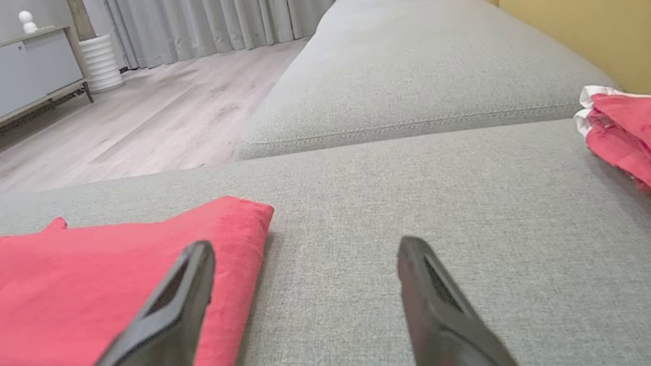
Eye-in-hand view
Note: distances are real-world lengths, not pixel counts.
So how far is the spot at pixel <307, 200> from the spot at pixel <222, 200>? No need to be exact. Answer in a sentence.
I'd say 0.08 m.
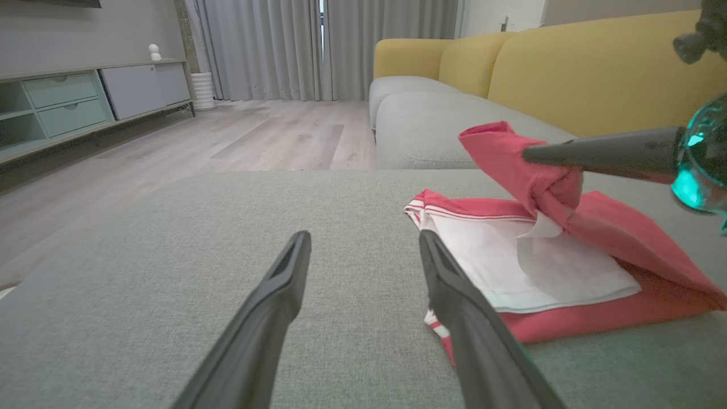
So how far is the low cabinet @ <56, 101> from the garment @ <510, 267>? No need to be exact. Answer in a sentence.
I'd say 2.22 m.
